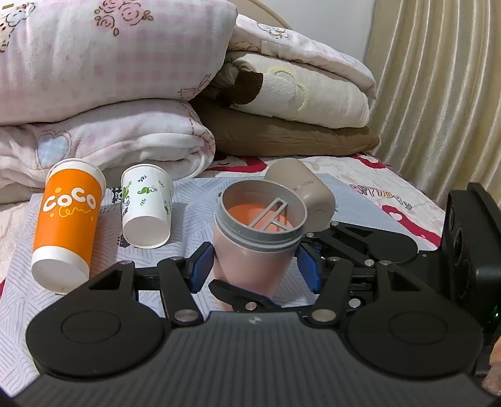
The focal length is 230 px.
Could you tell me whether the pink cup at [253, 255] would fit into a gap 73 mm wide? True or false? true
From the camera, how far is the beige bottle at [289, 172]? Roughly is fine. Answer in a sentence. I'd estimate 321 mm.
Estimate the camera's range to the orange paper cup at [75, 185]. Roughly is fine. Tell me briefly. 188 mm.
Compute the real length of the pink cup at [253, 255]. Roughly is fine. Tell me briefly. About 75 mm, I think.
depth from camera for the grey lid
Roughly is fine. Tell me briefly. Roughly 164 mm.
